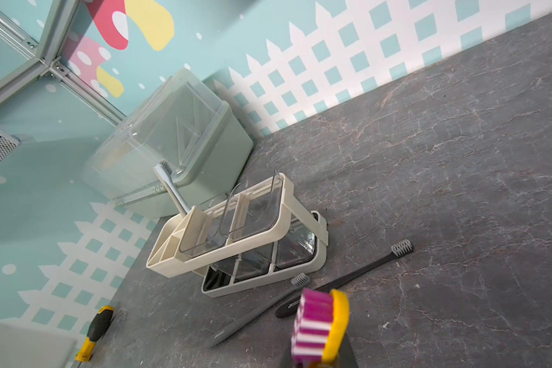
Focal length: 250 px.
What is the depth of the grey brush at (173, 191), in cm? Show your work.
True size ~ 7.8 cm
Opposite edges: (158, 163), (186, 214)
Apparent size = sqrt((186 - 158)**2 + (214 - 163)**2) = 58 px
Depth = focal length * true size / apparent size = 250 * 7.8 / 58 = 33.6 cm
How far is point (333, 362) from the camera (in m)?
0.081
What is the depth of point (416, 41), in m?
0.452
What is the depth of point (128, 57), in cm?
62.1
